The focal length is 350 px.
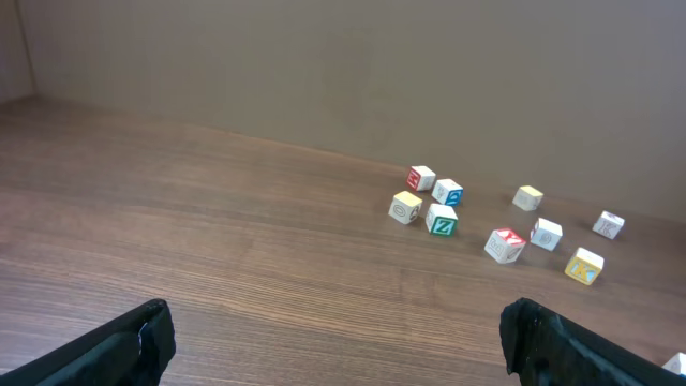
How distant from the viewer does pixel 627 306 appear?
16.04 inches

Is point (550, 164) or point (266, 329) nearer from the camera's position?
point (266, 329)

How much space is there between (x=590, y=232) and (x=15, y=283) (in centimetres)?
71.4

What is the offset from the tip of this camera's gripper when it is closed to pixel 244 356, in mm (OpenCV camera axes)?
(-74, 90, 167)

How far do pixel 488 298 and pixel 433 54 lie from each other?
0.371 m

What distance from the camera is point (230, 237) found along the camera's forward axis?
1.232ft

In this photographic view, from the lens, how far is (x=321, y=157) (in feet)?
1.966

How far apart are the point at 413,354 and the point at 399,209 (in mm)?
209

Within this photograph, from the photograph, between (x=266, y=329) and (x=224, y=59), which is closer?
(x=266, y=329)

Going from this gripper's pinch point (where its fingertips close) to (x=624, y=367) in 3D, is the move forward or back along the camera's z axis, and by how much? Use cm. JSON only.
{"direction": "back", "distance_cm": 3.5}

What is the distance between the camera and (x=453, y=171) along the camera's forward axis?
634 mm

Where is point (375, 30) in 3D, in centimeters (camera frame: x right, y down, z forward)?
(4.9, -24.9, 52.8)

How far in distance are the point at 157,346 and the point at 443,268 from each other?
356 millimetres

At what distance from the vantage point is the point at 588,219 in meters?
0.596

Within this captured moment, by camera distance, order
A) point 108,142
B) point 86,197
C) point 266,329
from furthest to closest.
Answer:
point 108,142
point 86,197
point 266,329

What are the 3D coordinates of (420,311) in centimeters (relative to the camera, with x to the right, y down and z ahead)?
(7.5, 11.5, 33.8)

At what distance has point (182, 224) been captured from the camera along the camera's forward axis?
1.243 ft

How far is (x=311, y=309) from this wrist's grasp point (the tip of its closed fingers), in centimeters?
23.1

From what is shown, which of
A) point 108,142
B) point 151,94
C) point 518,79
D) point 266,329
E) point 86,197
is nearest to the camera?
point 266,329

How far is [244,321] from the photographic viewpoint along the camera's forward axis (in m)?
0.290

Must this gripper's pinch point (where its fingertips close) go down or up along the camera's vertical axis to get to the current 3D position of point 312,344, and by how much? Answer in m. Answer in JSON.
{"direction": "down", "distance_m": 0.089}

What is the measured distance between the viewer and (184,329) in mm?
271

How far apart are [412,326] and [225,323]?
164 mm

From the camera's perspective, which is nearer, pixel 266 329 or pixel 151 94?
pixel 266 329

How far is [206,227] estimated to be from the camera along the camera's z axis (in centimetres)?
38.2

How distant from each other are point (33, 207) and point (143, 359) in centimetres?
38.6

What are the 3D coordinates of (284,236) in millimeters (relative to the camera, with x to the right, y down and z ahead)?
(-67, 48, 395)
